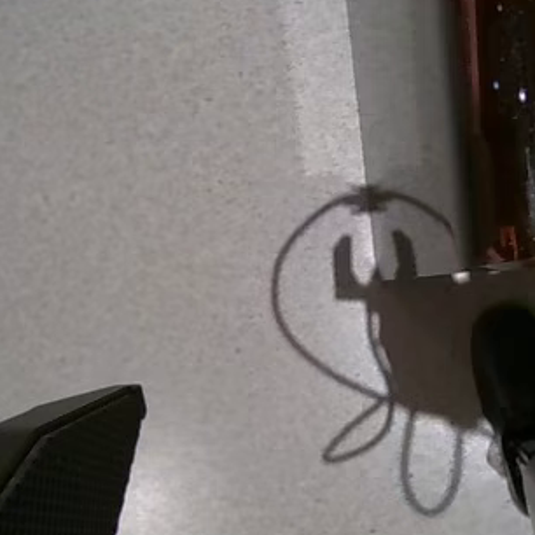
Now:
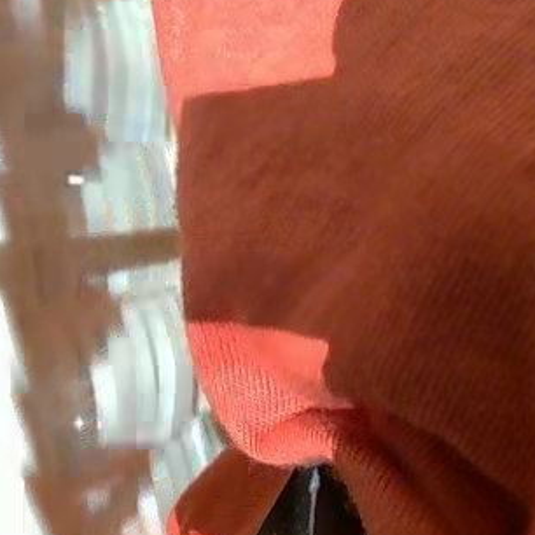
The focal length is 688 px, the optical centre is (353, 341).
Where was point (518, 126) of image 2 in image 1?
out of view
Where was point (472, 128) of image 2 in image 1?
out of view
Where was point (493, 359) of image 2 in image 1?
out of view
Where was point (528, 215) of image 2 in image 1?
out of view
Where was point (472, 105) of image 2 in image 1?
out of view
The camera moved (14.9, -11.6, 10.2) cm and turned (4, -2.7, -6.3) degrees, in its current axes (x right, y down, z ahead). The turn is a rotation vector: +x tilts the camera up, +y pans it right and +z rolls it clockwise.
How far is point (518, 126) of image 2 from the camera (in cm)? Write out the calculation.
In image 1: out of view, so can't triangulate
Depth by eye ≈ 7.4 cm
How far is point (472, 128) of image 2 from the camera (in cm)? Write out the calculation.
In image 1: out of view, so can't triangulate
Depth by eye ≈ 7.6 cm
